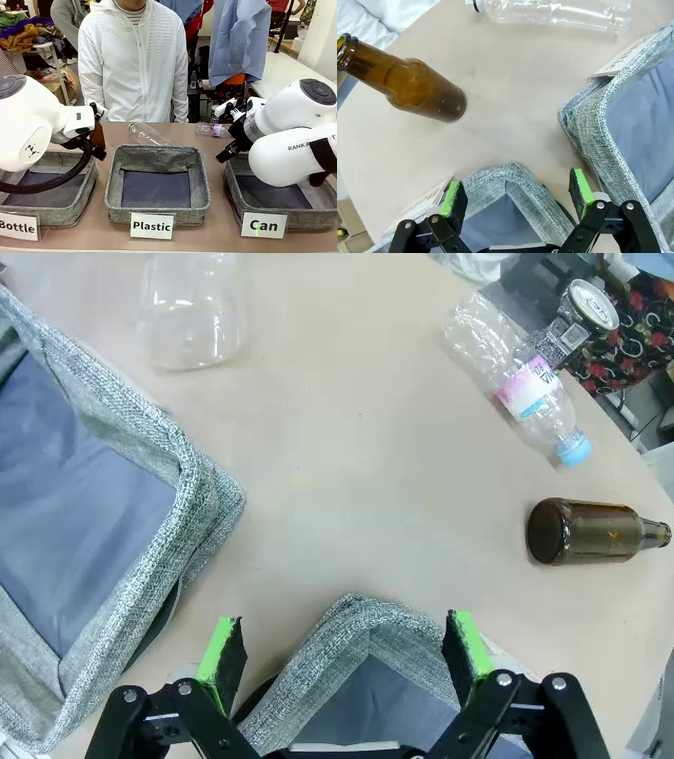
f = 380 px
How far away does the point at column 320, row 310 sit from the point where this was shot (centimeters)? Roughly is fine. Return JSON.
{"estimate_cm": 30}
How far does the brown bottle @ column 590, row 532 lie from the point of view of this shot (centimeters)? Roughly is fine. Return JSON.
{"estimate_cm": 25}
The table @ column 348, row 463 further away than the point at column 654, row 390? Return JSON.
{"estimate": false}
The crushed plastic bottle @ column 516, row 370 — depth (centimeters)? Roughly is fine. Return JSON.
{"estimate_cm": 27}
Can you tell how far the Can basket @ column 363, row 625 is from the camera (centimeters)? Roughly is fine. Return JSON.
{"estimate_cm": 18}
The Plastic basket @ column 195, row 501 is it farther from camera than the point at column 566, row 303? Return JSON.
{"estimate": false}
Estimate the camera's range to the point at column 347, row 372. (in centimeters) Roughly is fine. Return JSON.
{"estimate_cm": 29}
